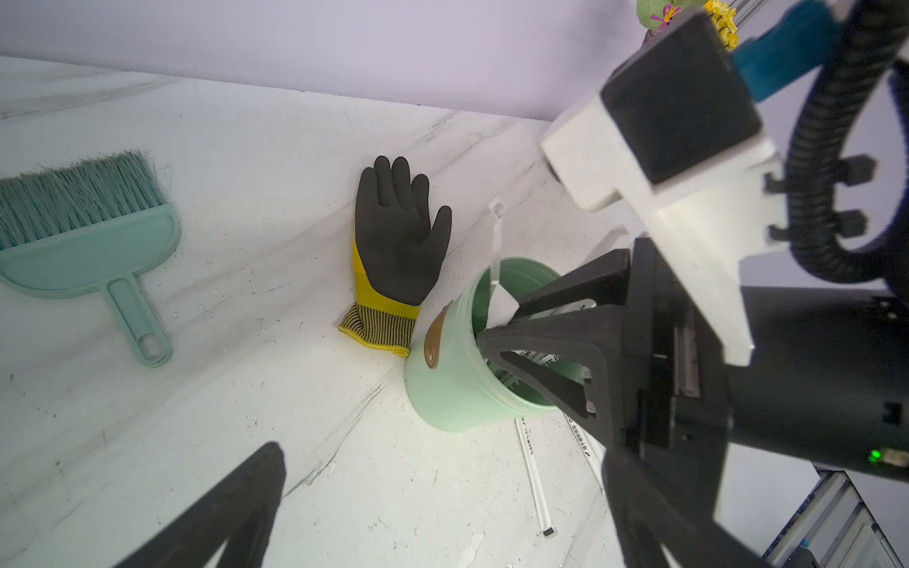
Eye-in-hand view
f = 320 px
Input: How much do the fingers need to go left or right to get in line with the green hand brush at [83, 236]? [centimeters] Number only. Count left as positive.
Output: 30.4
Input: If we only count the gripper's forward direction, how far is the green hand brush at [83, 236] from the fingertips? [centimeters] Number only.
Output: 19.1
